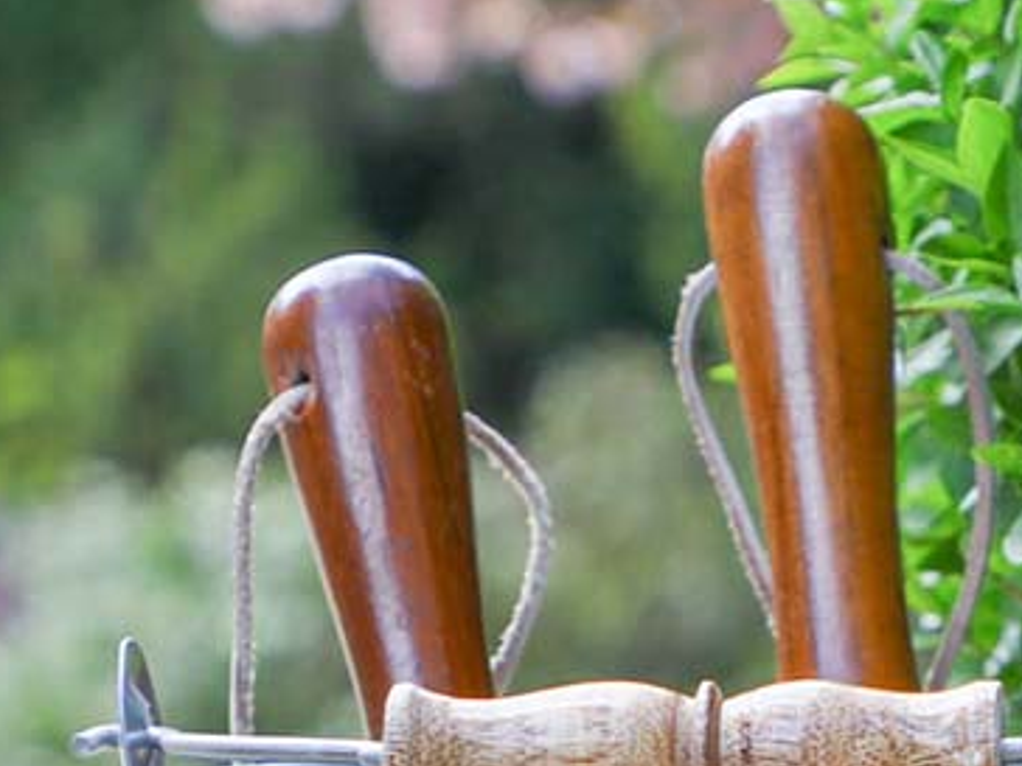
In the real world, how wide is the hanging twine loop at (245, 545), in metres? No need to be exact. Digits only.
0.06
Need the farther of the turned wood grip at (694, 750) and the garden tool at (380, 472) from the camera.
garden tool
